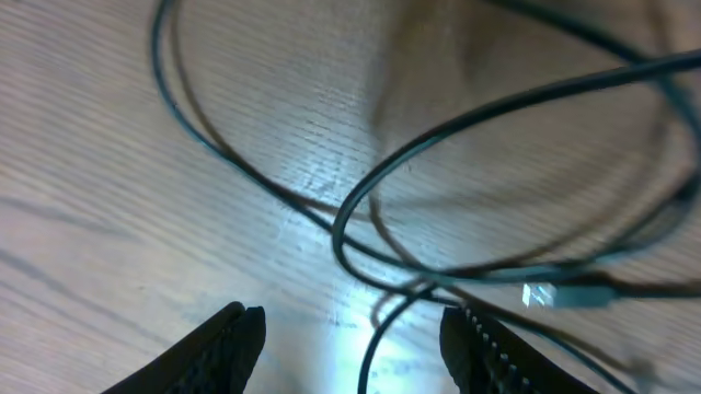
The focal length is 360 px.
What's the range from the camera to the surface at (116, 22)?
0.168 metres
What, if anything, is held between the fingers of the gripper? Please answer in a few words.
Nothing is held.
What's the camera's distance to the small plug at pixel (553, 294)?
0.177 metres
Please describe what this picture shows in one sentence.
The picture shows dark cables looped and crossing over a light brown, wood-like surface, with two black gripper fingers visible at the bottom edge.
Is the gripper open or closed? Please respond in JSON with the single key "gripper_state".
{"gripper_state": "open"}
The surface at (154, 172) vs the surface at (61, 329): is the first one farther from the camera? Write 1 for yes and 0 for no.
0
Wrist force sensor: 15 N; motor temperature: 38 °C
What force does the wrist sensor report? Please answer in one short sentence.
The wrist force sensor reports 15 N.
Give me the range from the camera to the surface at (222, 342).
0.071 metres
